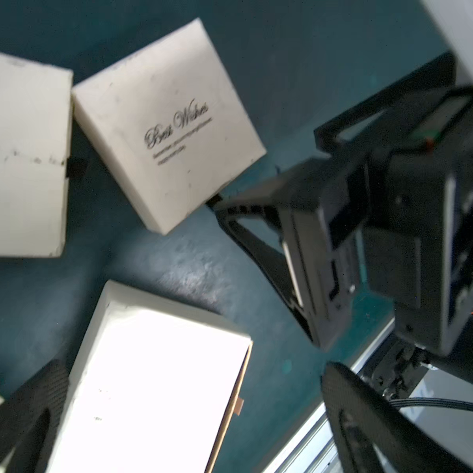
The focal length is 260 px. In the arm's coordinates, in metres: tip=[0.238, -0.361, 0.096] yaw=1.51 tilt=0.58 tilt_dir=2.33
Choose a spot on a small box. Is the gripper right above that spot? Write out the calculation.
Small box: pixel (158, 112)
Going straight down, the gripper lands at: (160, 327)
Gap right in the image ~ -0.001 m
Gap up in the image ~ 0.102 m
Image right, in the arm's axes = (cos(yaw), sin(yaw)) = (cos(1.51), sin(1.51)) = (0.061, 0.998)
Image up, in the arm's axes = (-sin(yaw), cos(yaw)) = (-0.998, 0.061)
Move = gap right * image right + gap up * image up = -0.001 * (0.061, 0.998) + 0.102 * (-0.998, 0.061) = (-0.102, 0.005) m
Goal = tip + move = (0.238, -0.361) + (-0.102, 0.005) = (0.136, -0.356) m
Length of the move = sqrt((-0.102)**2 + 0.005**2) = 0.102 m
Lined up (within 0.02 m)? 0.102 >= 0.02, so no
